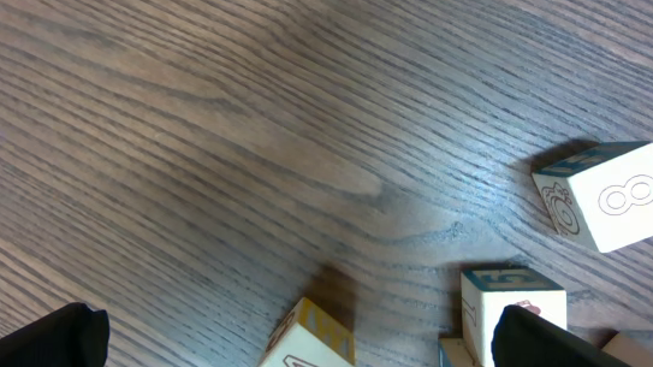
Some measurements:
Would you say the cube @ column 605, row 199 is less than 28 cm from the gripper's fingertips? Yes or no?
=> yes
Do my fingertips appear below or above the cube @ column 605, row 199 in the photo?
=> below
